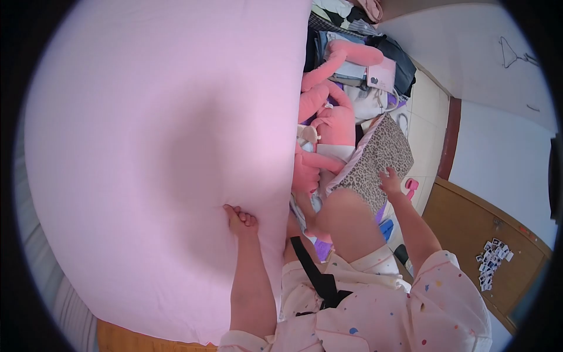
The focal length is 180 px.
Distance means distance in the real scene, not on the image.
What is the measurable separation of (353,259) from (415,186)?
1706 mm

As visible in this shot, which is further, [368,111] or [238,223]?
[368,111]

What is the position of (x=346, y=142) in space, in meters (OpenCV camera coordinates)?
(0.305, -0.192, 0.922)

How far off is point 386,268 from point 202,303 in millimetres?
753

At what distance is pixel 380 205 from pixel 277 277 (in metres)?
0.69

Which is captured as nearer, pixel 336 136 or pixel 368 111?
pixel 336 136

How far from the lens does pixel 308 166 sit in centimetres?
97.3

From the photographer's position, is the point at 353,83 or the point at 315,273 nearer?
the point at 315,273

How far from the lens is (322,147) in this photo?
3.165 ft

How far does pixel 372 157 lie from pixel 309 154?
1.174ft

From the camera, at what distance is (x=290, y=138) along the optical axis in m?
0.49

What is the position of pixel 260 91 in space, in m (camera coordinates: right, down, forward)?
(-0.070, -0.207, 0.395)

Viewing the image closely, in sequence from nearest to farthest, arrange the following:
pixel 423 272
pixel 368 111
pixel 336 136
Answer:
1. pixel 423 272
2. pixel 336 136
3. pixel 368 111

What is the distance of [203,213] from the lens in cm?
48.9

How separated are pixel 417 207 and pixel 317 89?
2276mm

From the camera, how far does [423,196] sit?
1.99m

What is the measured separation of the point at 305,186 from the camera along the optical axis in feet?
3.32

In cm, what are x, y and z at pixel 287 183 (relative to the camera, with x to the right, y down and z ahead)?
(-0.6, 1.8, 56.8)

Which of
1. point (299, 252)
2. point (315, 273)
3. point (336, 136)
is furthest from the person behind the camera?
point (336, 136)

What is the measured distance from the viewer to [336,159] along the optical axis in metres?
0.93

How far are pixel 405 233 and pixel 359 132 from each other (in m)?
0.79

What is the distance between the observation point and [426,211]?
2156mm

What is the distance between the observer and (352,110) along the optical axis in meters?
0.88
